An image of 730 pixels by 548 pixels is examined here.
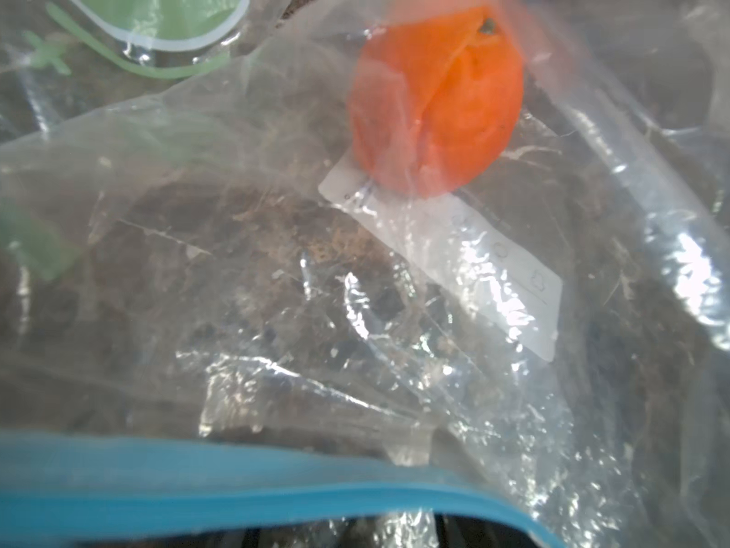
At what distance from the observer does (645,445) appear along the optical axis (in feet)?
0.538

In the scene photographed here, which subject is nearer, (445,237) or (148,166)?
(148,166)

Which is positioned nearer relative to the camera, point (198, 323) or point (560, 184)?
point (198, 323)

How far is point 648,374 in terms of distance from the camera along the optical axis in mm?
184

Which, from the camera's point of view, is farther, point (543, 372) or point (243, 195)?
point (543, 372)

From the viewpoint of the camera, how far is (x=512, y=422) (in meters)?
0.138

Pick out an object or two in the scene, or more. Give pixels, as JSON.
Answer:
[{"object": "blue zip strip", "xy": [197, 478]}, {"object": "orange", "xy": [435, 103]}]

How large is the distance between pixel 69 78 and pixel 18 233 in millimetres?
65

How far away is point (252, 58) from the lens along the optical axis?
0.151 meters

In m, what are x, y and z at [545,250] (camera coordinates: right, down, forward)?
(0.104, -0.013, 0.184)

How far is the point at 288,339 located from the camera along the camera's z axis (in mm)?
113

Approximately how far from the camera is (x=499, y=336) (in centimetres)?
15.1

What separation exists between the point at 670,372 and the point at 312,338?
21.8 centimetres

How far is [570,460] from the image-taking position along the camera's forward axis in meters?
0.142

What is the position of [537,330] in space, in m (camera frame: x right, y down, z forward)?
(0.088, 0.027, 0.162)

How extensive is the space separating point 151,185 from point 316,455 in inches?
4.36

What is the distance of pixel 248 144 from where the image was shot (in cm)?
13.5

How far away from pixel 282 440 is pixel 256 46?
6.81 inches
